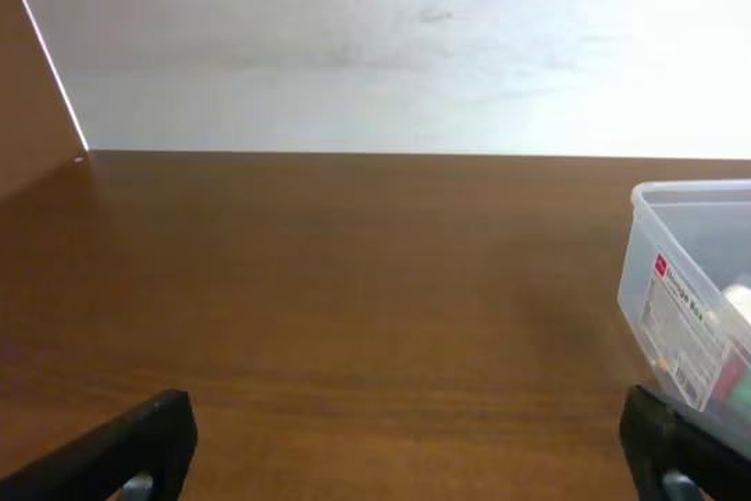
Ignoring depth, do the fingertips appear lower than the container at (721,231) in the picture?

Yes.

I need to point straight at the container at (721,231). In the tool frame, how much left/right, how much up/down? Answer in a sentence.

The gripper should go 22.9 cm right and 6.0 cm down.

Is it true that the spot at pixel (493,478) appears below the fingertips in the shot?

Yes.

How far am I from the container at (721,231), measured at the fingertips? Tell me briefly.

33.3 cm from the fingertips.

